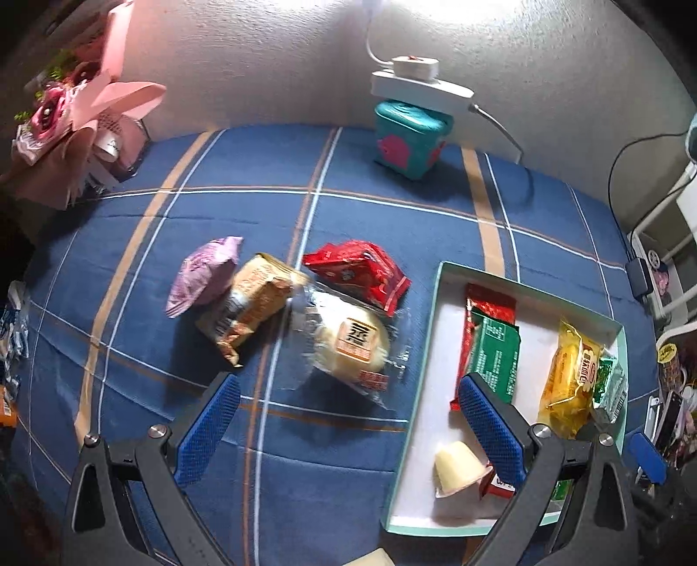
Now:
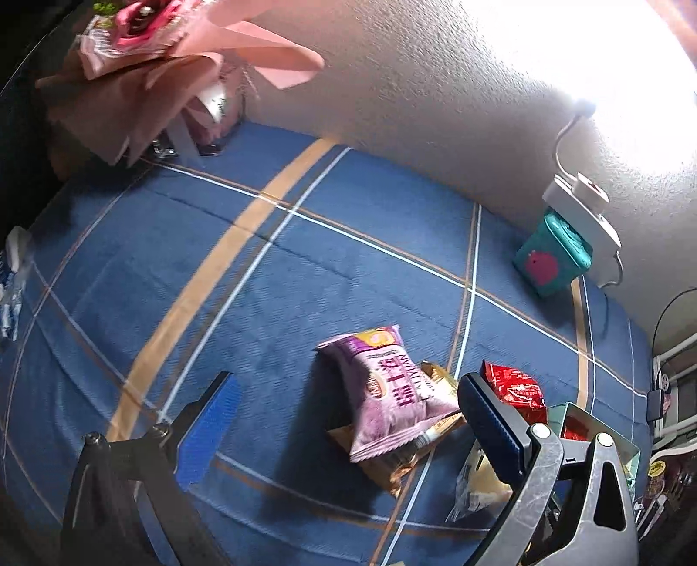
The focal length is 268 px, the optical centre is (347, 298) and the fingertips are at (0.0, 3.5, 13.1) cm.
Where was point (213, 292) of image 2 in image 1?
[133, 261]
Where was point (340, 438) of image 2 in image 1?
[201, 327]
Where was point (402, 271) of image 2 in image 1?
[253, 199]
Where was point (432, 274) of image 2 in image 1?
[278, 193]
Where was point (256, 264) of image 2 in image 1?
[156, 234]
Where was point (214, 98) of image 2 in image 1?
[108, 142]
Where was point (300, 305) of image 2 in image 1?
[180, 248]
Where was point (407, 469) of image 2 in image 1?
[235, 336]
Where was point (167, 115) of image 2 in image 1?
[82, 166]
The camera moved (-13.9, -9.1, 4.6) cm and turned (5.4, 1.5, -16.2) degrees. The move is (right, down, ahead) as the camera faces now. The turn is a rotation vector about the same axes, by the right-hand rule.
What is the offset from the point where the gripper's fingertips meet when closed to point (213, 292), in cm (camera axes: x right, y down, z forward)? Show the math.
In image 1: (133, 261)
Lens distortion: too large to triangulate
Estimated depth ≈ 20.7 cm
Right of the camera ≈ -11.3 cm
Down from the camera ≈ -0.5 cm
From the fingertips = (right, down, depth) − fingertips = (-11.3, -0.5, 20.7) − (0.0, 3.5, 13.1) = (-11.3, -4.0, 7.6) cm
Between the fingers? no
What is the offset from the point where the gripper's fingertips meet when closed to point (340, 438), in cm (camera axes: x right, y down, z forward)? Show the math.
In image 1: (201, 327)
Lens distortion: too large to triangulate
Estimated depth ≈ 16.7 cm
Right of the camera ≈ -0.5 cm
Down from the camera ≈ 9.6 cm
From the fingertips = (right, down, depth) − fingertips = (-0.5, 9.6, 16.7) − (0.0, 3.5, 13.1) = (-0.5, 6.1, 3.6) cm
Between the fingers? no
